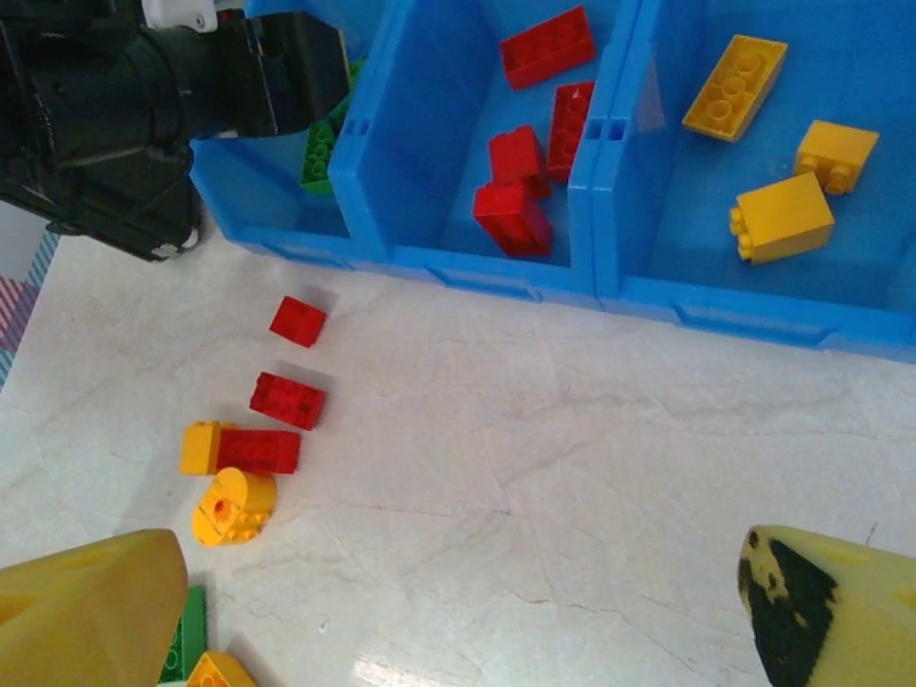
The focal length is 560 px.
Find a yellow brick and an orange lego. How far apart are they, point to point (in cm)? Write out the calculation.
Yellow brick: at (723, 110), depth ≈ 34.0 cm
Orange lego: at (234, 508), depth ≈ 41.3 cm
Gap across the image ≈ 41.9 cm
Depth gap = 41.3 − 34.0 = 7.3 cm
Total distance = √(gap across the image² + depth gap²) = √(41.9² + 7.3²) = 42.5 cm
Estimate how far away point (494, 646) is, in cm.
34.0
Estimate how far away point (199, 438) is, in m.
0.444
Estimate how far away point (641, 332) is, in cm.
34.8
